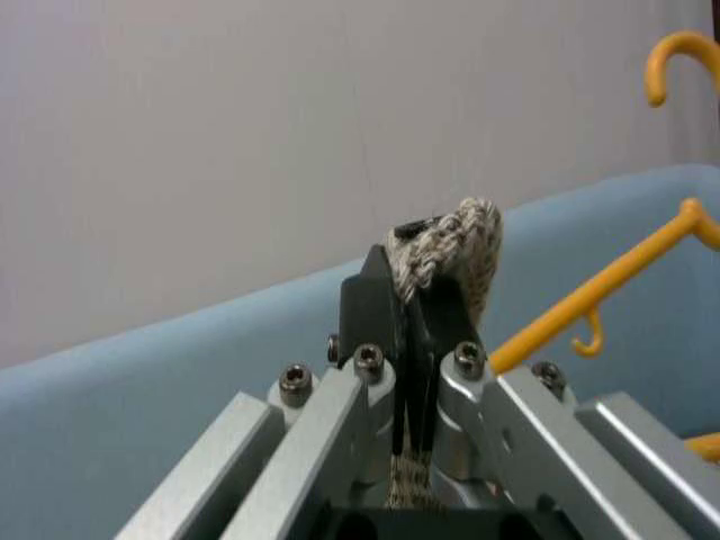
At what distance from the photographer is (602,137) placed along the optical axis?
2.649 ft

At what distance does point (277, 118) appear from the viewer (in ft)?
2.307

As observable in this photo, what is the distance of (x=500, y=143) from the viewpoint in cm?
77.2

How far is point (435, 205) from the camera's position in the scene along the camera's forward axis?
2.484 ft

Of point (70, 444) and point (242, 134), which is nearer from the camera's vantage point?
point (70, 444)

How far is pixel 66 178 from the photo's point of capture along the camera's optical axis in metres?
0.653

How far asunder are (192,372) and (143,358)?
3.15 inches

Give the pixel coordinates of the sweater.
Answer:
(444, 242)

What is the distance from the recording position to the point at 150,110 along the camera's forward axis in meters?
0.669

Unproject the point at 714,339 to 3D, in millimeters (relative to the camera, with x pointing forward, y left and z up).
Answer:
(665, -662, -91)

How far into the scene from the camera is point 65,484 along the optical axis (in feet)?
1.795

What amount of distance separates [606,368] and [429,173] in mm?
425

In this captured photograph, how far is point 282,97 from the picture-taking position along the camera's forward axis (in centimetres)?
70.3

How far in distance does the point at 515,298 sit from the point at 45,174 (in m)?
0.849

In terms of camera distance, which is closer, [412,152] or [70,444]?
[70,444]

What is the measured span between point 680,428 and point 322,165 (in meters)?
0.770

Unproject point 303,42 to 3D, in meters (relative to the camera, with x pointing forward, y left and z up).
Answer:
(0.704, 0.102, 0.335)
